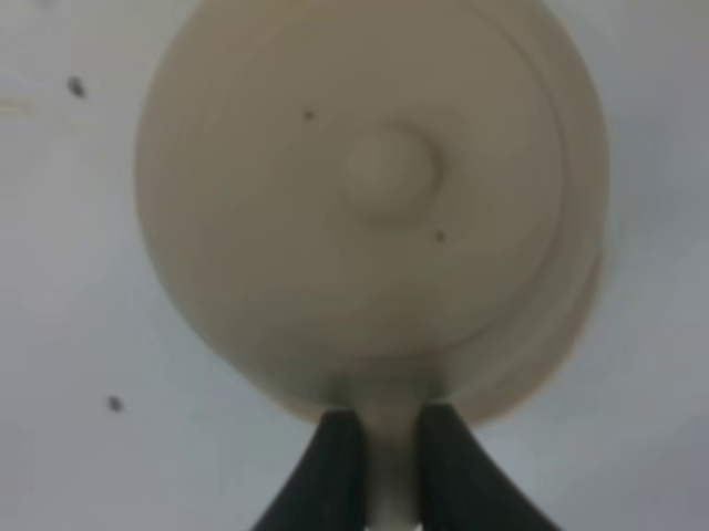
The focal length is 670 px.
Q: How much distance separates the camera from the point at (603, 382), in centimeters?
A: About 22.1 cm
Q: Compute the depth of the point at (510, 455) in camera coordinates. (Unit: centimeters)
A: About 22.1 cm
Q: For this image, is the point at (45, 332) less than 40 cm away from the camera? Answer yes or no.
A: Yes
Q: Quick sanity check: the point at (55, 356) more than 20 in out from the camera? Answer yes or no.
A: No
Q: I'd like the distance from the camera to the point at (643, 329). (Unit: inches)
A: About 8.6 in
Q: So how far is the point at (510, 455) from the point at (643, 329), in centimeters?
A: About 5.9 cm
